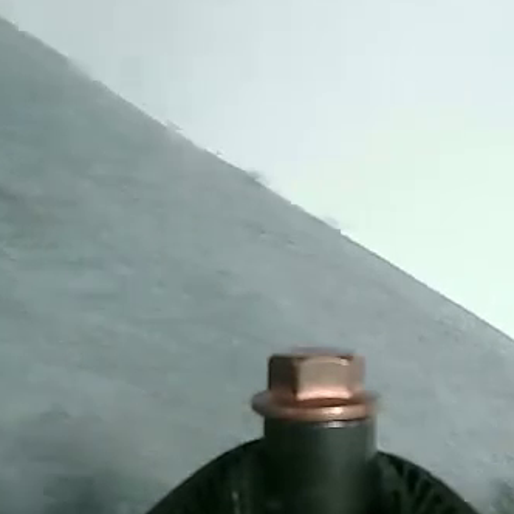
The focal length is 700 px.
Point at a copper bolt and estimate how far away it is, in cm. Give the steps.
Pixel: (315, 383)
Endpoints: (313, 350), (313, 421)
Apparent size = 421 - 350 = 71 px
Actual size ~ 1.2 cm
Distance from the camera = focal length * actual size / apparent size = 700 * 1.2 / 71 = 11.8 cm
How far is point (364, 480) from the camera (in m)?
0.114
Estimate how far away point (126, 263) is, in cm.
33.8
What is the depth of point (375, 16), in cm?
41.2
